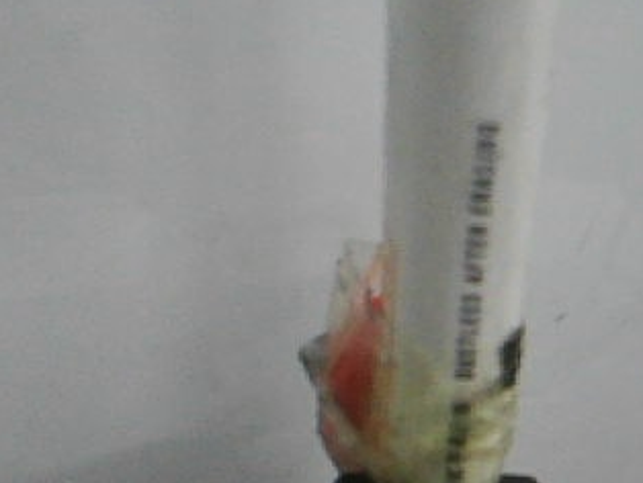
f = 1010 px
Prompt: For point [304, 74] and point [580, 168], whose distance to the camera is larger?
Response: Point [580, 168]

Prompt: Say the depth of point [68, 220].
Response: 13.4cm

Prompt: Please tell me the depth of point [93, 479] as seen from the camera.
Response: 16.0cm

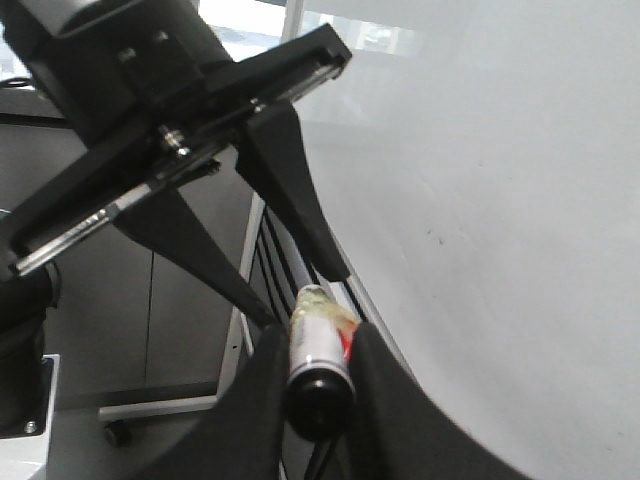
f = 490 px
Prompt: For point [255, 318] and point [489, 22], whose distance to the camera is larger?
Response: Point [489, 22]

Prompt: Say the depth of point [153, 94].
Response: 15.8cm

Prompt: Please tell me the depth of point [538, 63] as seen from the camera.
Response: 30.2cm

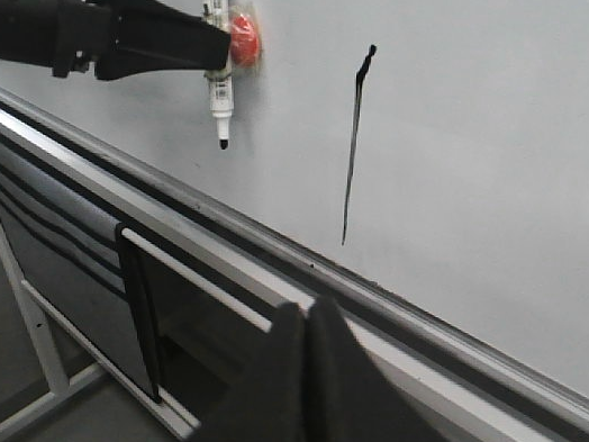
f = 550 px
Prompt: For point [433, 366] and point [74, 111], whose distance to the camera is larger?
Response: Point [74, 111]

Prompt: Say the depth of point [547, 142].
Response: 23.1cm

Prompt: Please tell me the depth of point [420, 195] as seen from the camera.
Response: 29.2cm

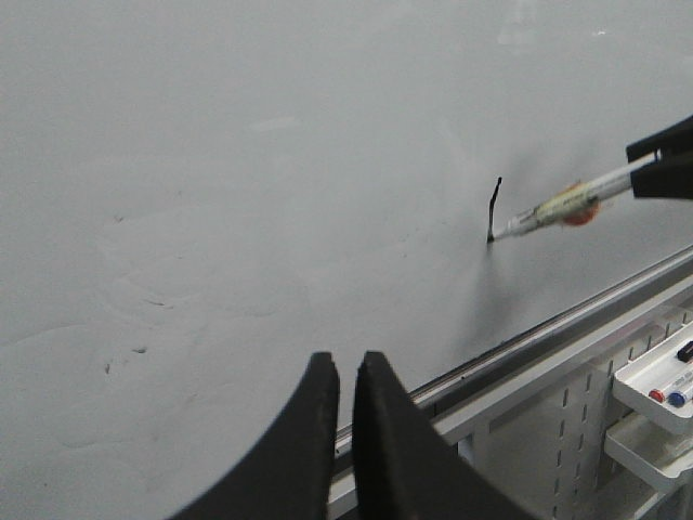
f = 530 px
Prompt: For point [465, 150] and point [67, 499], whose distance to the camera is larger?
Response: Point [465, 150]

Prompt: Say the depth of point [230, 111].
Response: 27.3cm

Prompt: Please tell me the depth of point [95, 345] as seen from the camera.
Response: 26.8cm

